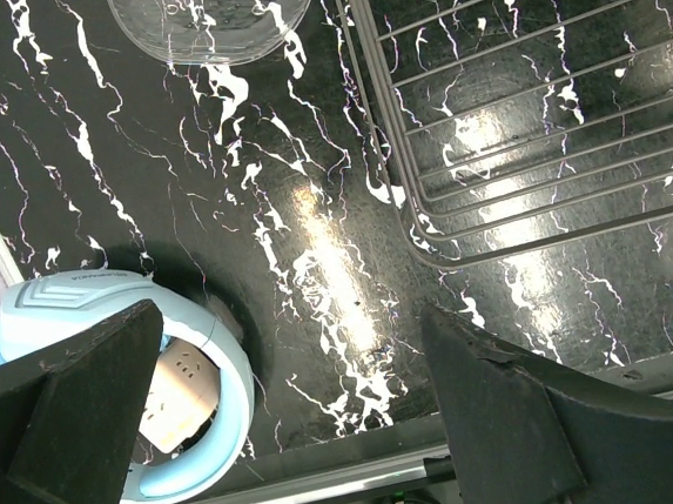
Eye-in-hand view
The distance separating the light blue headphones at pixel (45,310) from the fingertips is 21.8 cm.
